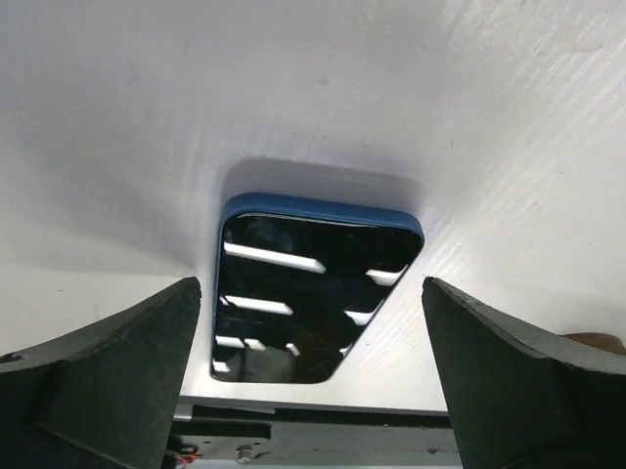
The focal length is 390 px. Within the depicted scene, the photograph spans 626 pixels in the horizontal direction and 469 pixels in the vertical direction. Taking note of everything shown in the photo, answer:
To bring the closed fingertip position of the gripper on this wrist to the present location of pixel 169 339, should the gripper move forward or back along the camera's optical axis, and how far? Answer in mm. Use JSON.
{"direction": "back", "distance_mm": 31}

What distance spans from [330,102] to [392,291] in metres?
0.09

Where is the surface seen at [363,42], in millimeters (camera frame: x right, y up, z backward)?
(11, 47, -91)

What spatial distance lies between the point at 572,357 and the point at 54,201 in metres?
0.14

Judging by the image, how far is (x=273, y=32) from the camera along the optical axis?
0.09m

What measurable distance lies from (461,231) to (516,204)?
0.069 feet

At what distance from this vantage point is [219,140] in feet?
0.36

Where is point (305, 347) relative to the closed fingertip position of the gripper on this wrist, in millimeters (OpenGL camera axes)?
(-3, -36, -42)

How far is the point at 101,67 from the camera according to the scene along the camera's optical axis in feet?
0.30

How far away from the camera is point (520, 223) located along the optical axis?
0.473ft

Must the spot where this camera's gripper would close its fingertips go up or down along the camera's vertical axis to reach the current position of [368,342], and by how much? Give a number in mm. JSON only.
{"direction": "down", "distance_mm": 39}

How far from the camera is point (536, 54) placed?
0.314 ft

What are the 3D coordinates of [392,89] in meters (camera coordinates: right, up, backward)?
(0.020, 0.040, -0.100)

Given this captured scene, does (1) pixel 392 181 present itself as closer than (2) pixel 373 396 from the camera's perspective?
Yes

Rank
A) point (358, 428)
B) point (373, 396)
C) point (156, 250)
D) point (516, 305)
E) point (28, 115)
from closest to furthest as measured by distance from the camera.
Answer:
point (28, 115)
point (156, 250)
point (516, 305)
point (373, 396)
point (358, 428)

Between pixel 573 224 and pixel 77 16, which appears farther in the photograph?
pixel 573 224

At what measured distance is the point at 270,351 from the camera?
19.3 centimetres

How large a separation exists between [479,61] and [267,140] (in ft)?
0.20

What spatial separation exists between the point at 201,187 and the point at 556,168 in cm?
11.5

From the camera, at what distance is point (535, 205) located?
13.8 centimetres

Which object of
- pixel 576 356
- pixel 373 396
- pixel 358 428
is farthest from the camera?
pixel 358 428

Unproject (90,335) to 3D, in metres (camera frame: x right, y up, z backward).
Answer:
(-0.052, -0.022, -0.089)

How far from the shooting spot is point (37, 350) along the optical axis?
0.265ft

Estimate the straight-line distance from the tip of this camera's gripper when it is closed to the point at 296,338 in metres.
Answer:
0.05

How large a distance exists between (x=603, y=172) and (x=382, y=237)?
0.252ft

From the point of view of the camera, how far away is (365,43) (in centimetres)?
9.1

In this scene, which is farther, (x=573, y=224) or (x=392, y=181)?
(x=573, y=224)
